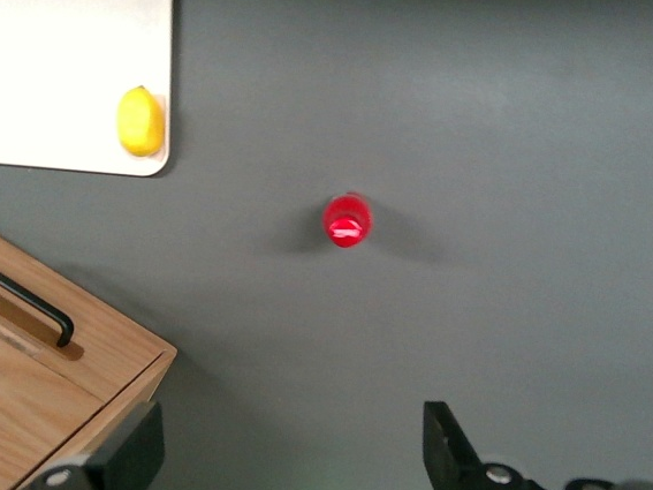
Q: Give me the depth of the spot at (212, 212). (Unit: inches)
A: 23.1 inches
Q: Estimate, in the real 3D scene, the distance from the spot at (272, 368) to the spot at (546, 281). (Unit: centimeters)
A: 38.9 centimeters
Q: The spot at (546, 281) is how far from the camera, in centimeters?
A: 58.4 centimeters
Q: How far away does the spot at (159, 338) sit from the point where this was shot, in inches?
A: 24.4 inches
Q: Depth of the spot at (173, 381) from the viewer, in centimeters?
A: 63.5 centimeters
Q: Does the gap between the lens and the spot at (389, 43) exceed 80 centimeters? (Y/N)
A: N
